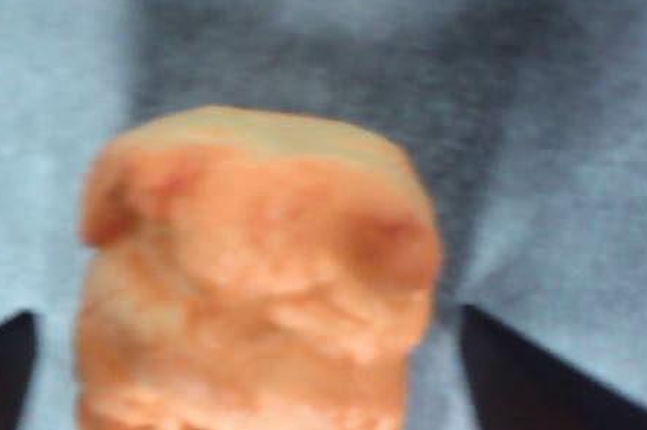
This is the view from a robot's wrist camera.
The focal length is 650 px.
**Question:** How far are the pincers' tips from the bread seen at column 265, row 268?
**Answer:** Around 3.9 centimetres, I'd say.

